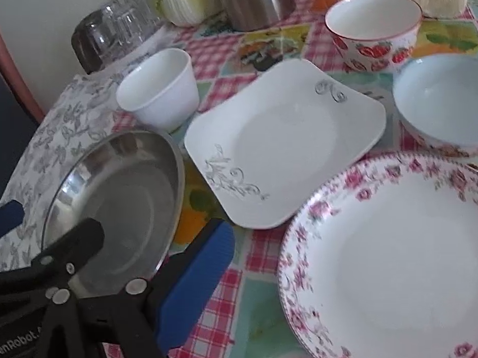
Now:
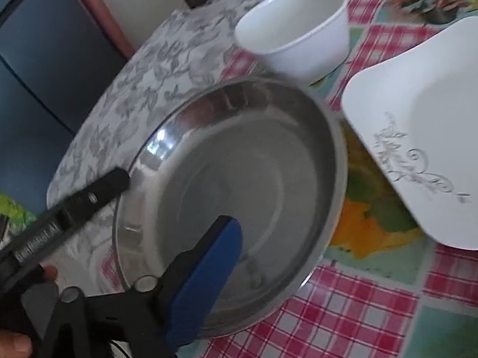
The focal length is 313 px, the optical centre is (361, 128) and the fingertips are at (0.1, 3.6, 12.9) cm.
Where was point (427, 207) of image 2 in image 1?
[237, 207]
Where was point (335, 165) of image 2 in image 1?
[177, 187]
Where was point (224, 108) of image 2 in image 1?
[112, 156]
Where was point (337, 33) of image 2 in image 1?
[186, 88]
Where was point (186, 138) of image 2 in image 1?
[87, 183]
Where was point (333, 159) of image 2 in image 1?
[177, 183]
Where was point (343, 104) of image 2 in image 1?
[185, 143]
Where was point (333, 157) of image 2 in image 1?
[177, 182]
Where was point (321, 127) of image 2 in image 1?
[173, 161]
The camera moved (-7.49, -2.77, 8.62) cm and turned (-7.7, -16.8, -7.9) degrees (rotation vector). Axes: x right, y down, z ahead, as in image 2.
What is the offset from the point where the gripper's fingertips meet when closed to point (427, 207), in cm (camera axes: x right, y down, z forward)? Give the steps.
In image 1: (237, 207)
Lens distortion: too large to triangulate
Depth ≈ 17.8 cm
Right of the camera ≈ 3.9 cm
Down from the camera ≈ 4.7 cm
From the fingertips = (right, down, depth) - fingertips = (3.9, 4.7, 17.8) - (0.1, 3.6, 12.9) = (3.8, 1.1, 4.9) cm
Is that point where the fingertips would close? no
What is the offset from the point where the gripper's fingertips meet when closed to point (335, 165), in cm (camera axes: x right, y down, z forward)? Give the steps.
In image 1: (177, 187)
Lens distortion: too large to triangulate
Depth ≈ 20.5 cm
Right of the camera = (x - centre x) * depth / focal length = (335 - 361) * 20.5 / 313 = -1.7 cm
Down from the camera = (y - centre y) * depth / focal length = (165 - 128) * 20.5 / 313 = 2.4 cm
From the fingertips = (right, down, depth) - fingertips = (-1.7, 2.4, 20.5) - (0.1, 3.6, 12.9) = (-1.8, -1.2, 7.6) cm
Is that point where the fingertips would close? no
